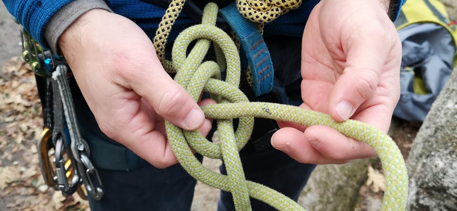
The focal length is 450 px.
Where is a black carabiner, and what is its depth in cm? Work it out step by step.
Position in the image: (62, 170)
Endpoints: (58, 136), (71, 194)
Apparent span = sqrt((71 - 58)^2 + (194 - 136)^2) = 59 px
Actual span: about 6.2 cm
Depth = focal length * actual span / apparent span = 450 * 6.2 / 59 = 47.3 cm
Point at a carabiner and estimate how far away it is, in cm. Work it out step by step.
Position in the image: (45, 159)
Endpoints: (44, 127), (50, 186)
Apparent span = sqrt((50 - 44)^2 + (186 - 127)^2) = 59 px
Actual span: about 6.4 cm
Depth = focal length * actual span / apparent span = 450 * 6.4 / 59 = 48.8 cm
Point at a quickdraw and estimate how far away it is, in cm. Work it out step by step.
Position in the image: (60, 128)
Endpoints: (20, 26), (82, 197)
Apparent span = sqrt((82 - 20)^2 + (197 - 26)^2) = 182 px
Actual span: about 18.2 cm
Depth = focal length * actual span / apparent span = 450 * 18.2 / 182 = 45.0 cm
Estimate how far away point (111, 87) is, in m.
0.34
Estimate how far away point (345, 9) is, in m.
0.38
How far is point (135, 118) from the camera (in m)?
0.36
